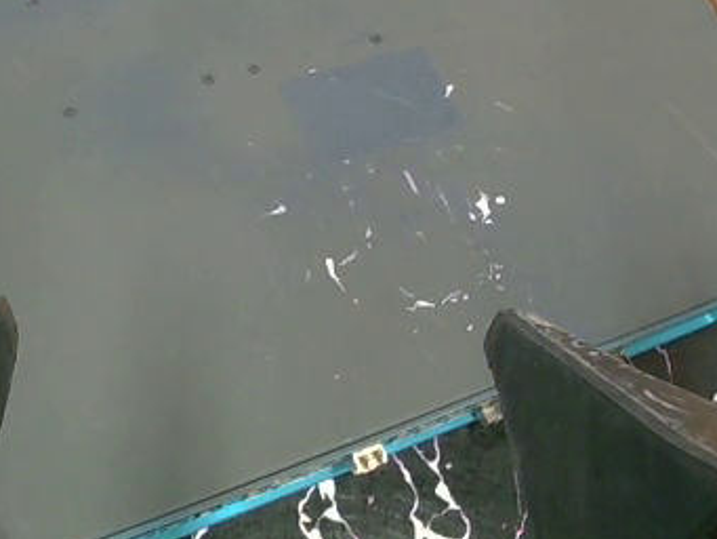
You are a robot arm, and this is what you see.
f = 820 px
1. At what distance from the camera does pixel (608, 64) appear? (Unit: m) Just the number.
0.443
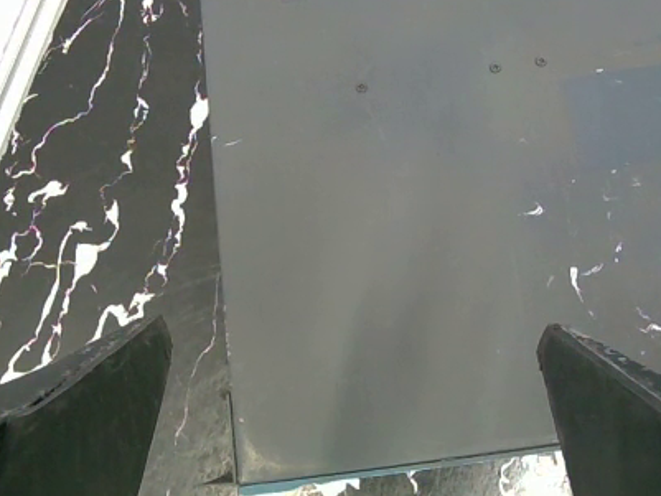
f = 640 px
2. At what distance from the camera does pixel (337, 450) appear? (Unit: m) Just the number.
0.282
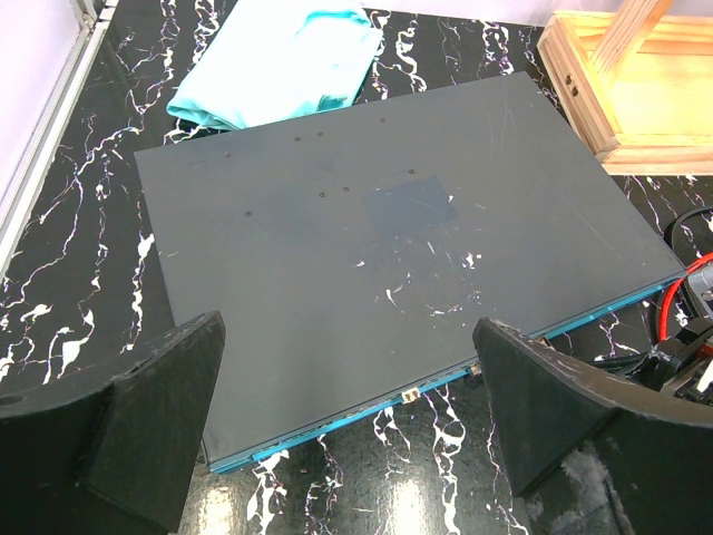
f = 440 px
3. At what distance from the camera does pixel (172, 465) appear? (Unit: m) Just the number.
0.106
